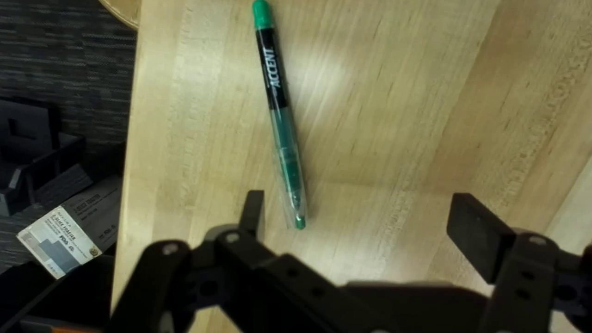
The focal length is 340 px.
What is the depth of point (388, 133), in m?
0.19
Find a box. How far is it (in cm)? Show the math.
Location: (68, 237)
Edges: (65, 201), (100, 254)
Span in pixels = sqrt((100 - 65)**2 + (254 - 201)**2) = 64 px
Real span ~ 20.2 cm
Depth = focal length * real span / span in pixels = 340 * 20.2 / 64 = 107.3 cm
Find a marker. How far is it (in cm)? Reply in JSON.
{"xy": [284, 133], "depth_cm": 19.4}
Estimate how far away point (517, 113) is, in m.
0.18
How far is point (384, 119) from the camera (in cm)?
19.2
